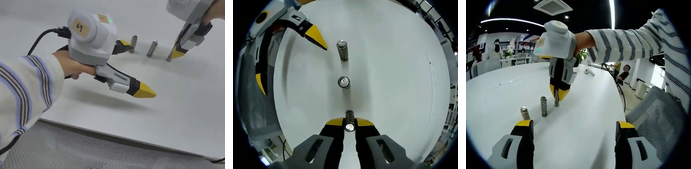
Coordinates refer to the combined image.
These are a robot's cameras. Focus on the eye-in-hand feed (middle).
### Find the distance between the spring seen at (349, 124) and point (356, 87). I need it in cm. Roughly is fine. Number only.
7

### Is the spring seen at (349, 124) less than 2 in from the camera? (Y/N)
N

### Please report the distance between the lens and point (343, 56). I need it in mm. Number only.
126

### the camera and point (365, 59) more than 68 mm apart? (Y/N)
Y

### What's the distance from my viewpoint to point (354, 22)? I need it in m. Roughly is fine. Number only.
0.15

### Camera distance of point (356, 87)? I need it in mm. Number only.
144

